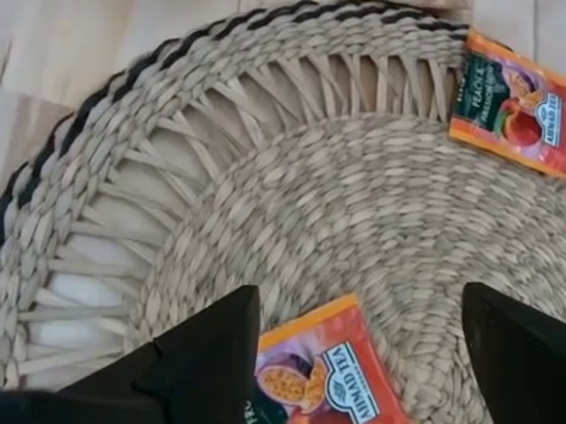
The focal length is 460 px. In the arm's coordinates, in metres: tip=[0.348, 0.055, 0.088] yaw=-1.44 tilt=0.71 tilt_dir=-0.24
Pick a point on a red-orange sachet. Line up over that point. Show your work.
Red-orange sachet: at (320, 391)
Going straight down, the gripper lands at: (289, 333)
Offset right in the image ≈ 0.013 m
Offset up in the image ≈ -0.022 m
Image right, in the arm's axes = (cos(yaw), sin(yaw)) = (cos(-1.44), sin(-1.44)) = (0.130, -0.991)
Image up, in the arm's axes = (-sin(yaw), cos(yaw)) = (0.991, 0.130)
Move = offset right · image right + offset up · image up = 0.013 · (0.130, -0.991) + (-0.022) · (0.991, 0.130) = (-0.020, -0.016) m
New position = tip + move = (0.348, 0.055) + (-0.020, -0.016) = (0.328, 0.039) m
Distance to move = √((-0.020)² + (-0.016)²) = 0.026 m
Lined up to begin with (within 0.02 m)? 0.026 ≥ 0.02, so no
